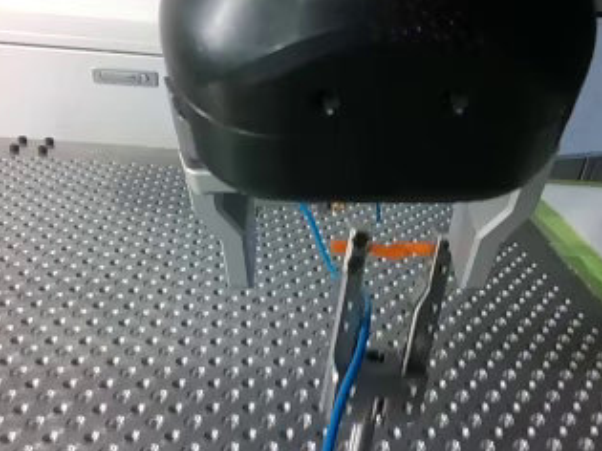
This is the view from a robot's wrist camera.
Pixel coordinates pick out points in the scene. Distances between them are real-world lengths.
Pixel (56, 304) and pixel (121, 31) are 84 cm apart.
Of the two, pixel (224, 425) and pixel (56, 304), the farther is pixel (56, 304).
As far as I can tell, pixel (199, 249) is 49 cm from the camera.
From pixel (199, 249) to pixel (310, 333) it is 14 cm.
The camera is separated from pixel (90, 50) by 109 cm.
